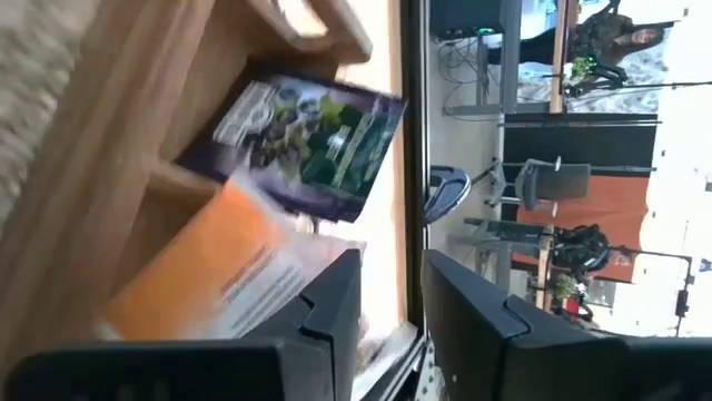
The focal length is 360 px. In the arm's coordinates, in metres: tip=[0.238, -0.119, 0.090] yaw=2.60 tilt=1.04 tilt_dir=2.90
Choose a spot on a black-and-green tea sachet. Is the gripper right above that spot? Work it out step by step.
Black-and-green tea sachet: pixel (312, 140)
Going straight down, the gripper lands at: (202, 232)
Gap right in the image ≈ 0.016 m
Gap up in the image ≈ 0.040 m
Image right, in the arm's axes = (cos(yaw), sin(yaw)) = (cos(2.60), sin(2.60)) = (-0.857, 0.516)
Image up, in the arm's axes = (-sin(yaw), cos(yaw)) = (-0.516, -0.857)
Move = gap right · image right + gap up · image up = 0.016 · (-0.857, 0.516) + 0.040 · (-0.516, -0.857) = (-0.034, -0.026) m
Target = tip + move = (0.238, -0.119) + (-0.034, -0.026) = (0.204, -0.145) m
Distance to move = √((-0.034)² + (-0.026)²) = 0.043 m
Lined up (within 0.02 m)? 0.043 ≥ 0.02, so no
